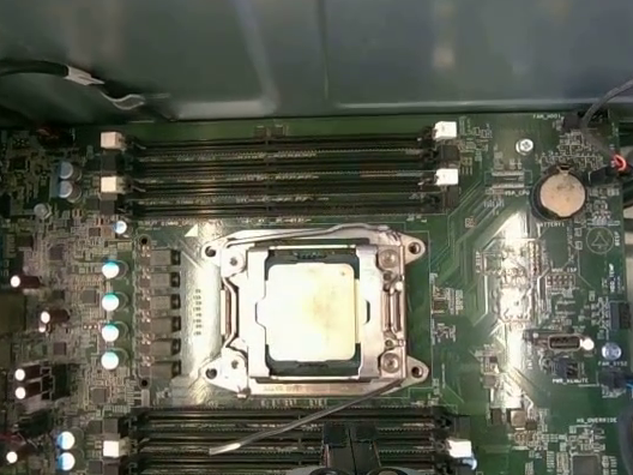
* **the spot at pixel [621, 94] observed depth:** 20.9 cm
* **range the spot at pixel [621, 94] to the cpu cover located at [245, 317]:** 19.3 cm
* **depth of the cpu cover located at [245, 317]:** 21.2 cm
